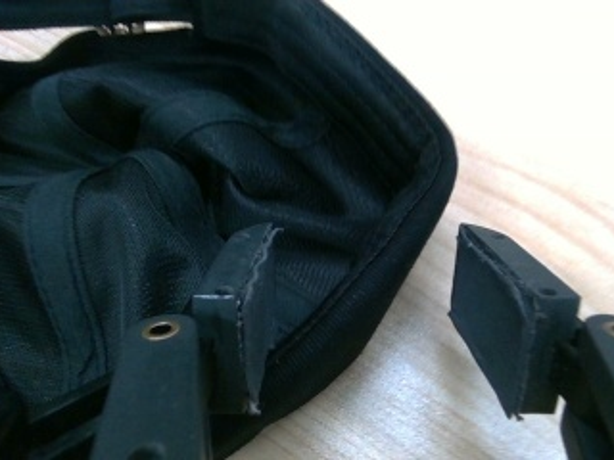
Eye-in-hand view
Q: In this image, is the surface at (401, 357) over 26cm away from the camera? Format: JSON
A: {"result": false}
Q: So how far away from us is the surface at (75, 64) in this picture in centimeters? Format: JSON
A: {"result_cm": 16.9}
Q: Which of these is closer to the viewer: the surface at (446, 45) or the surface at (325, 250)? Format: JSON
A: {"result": "surface at (325, 250)"}
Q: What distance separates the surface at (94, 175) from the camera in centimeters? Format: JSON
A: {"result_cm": 11.9}
